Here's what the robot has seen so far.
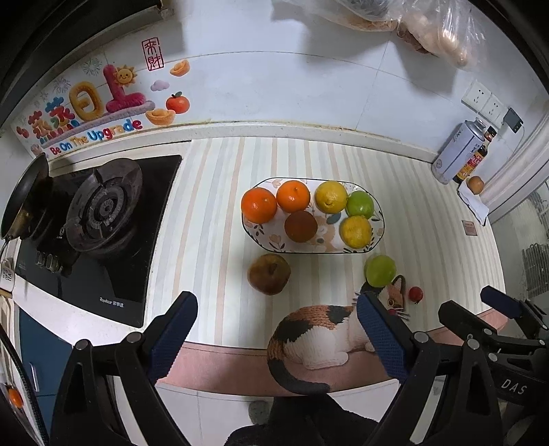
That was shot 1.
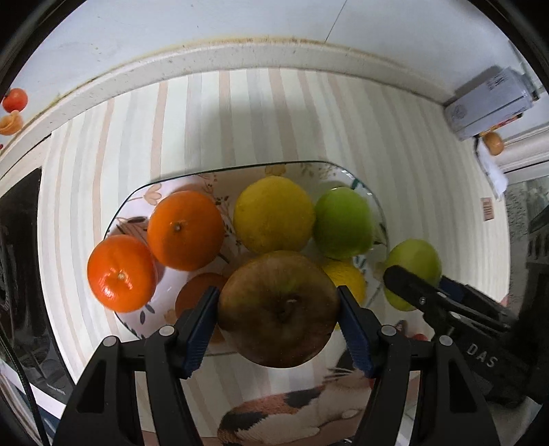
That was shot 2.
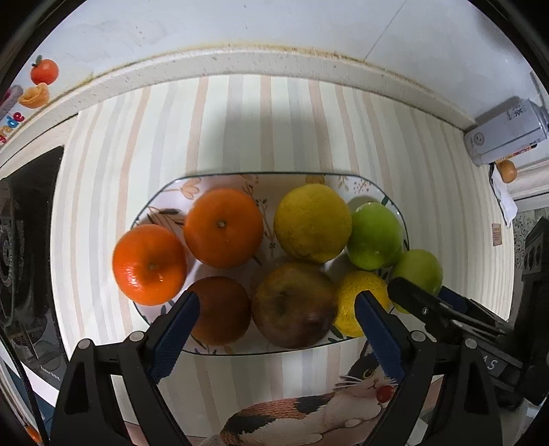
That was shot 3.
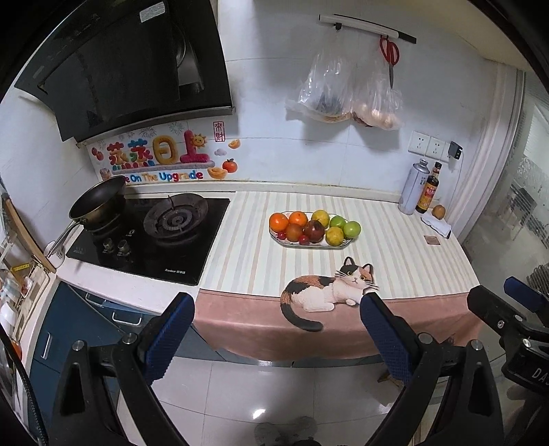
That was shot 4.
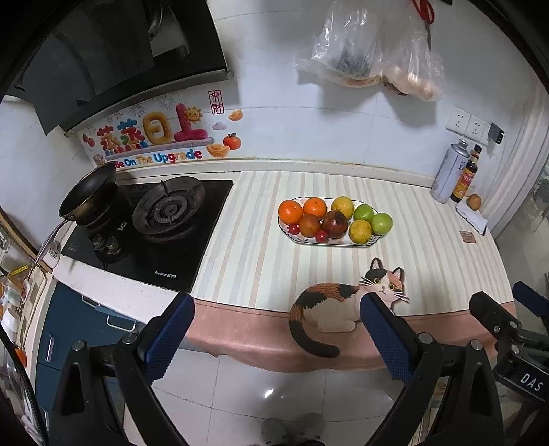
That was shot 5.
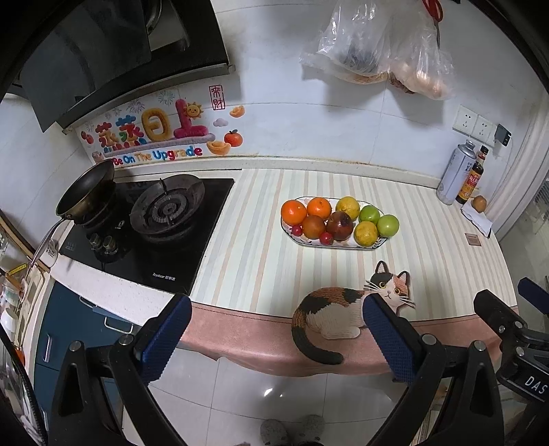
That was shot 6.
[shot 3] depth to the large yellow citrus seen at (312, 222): 14.1 centimetres
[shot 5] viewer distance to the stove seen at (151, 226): 54.8 centimetres
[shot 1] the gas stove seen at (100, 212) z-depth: 36.6 centimetres
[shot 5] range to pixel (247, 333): 38.4 centimetres
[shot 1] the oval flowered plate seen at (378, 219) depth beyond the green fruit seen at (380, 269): 6.2 centimetres
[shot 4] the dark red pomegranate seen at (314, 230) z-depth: 60.7 centimetres
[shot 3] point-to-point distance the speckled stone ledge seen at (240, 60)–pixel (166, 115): 11.1 centimetres
